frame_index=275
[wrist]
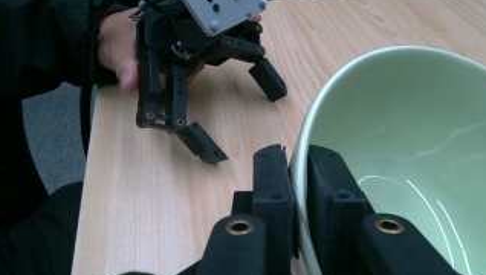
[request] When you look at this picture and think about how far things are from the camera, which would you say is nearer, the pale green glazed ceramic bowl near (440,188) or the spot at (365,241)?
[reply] The spot at (365,241).
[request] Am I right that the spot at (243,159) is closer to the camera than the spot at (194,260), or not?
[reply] Nope.
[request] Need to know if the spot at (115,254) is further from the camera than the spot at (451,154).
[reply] Yep.
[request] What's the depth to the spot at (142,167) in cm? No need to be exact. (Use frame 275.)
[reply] Approximately 29 cm.
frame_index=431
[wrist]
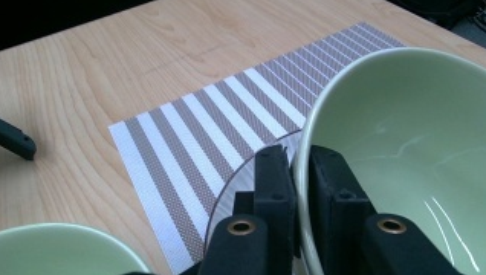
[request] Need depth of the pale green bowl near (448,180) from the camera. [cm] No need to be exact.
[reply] Approximately 16 cm.
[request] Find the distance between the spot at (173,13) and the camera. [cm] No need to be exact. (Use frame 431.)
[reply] Approximately 44 cm.
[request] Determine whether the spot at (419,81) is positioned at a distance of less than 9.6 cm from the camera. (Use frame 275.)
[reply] Nope.
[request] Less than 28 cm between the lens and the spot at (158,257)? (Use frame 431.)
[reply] Yep.
